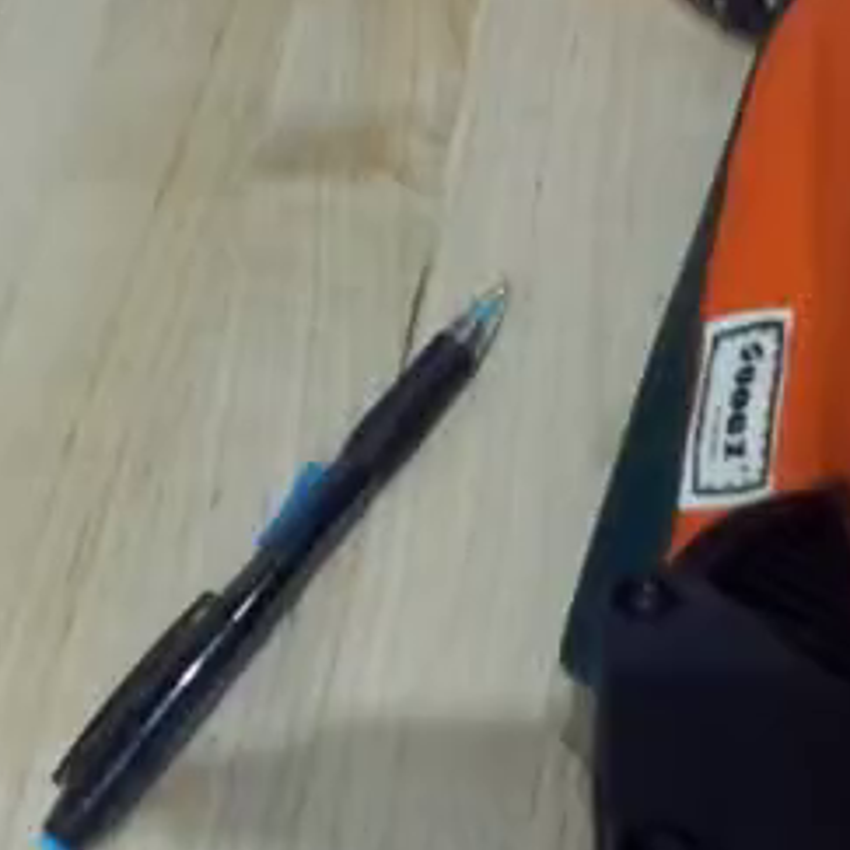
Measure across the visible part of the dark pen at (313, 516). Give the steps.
Actual size ≈ 14.4 cm
Endpoints: (46, 843), (498, 291)
Size in pixels = √((498 − 46)² + (843 − 291)²) = 713 px
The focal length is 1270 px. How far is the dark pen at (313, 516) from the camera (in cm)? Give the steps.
Distance = focal length × actual size / size in pixels = 1270 × 14.4 / 713 = 25.6 cm
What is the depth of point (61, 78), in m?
0.313
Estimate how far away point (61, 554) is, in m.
0.271
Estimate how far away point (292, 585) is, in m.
0.263
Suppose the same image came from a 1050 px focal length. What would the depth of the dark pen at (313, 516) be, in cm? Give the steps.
Distance = focal length × actual size / size in pixels = 1050 × 14.4 / 713 = 21.2 cm
